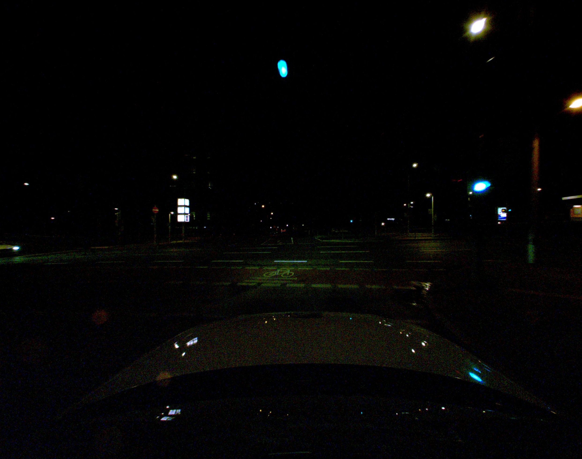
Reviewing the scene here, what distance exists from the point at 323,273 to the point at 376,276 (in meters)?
1.72

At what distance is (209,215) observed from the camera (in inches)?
2571

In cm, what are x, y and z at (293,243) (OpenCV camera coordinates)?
(26, 128, 2127)

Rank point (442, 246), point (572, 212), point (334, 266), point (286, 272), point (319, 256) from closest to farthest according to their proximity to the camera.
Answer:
point (286, 272) → point (334, 266) → point (319, 256) → point (442, 246) → point (572, 212)

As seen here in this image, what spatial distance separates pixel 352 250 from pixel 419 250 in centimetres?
395

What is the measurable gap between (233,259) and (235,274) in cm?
385

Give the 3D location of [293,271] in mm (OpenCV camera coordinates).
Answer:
(96, 1463, 8089)

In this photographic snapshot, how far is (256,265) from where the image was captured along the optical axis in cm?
957

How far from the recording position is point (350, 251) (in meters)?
13.7

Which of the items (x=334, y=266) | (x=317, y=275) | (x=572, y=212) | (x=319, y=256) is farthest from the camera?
(x=572, y=212)

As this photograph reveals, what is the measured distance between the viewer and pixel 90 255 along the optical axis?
1734 centimetres

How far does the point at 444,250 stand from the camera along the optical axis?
513 inches

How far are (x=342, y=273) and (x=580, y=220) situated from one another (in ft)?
123

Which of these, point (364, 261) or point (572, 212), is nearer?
point (364, 261)

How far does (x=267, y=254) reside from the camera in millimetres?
13204

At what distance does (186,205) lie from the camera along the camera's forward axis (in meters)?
23.4

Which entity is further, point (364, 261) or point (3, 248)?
point (3, 248)

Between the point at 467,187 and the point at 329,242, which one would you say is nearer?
the point at 467,187

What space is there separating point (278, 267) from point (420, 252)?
8.82 meters

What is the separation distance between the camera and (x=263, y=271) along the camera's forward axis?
8.11 metres

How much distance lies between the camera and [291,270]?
8186mm

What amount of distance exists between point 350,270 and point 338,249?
705 centimetres

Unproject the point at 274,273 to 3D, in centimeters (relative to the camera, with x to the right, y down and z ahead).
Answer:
(-54, 148, 767)
